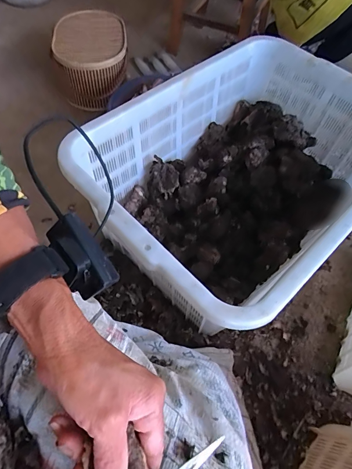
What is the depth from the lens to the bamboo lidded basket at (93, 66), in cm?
100.7
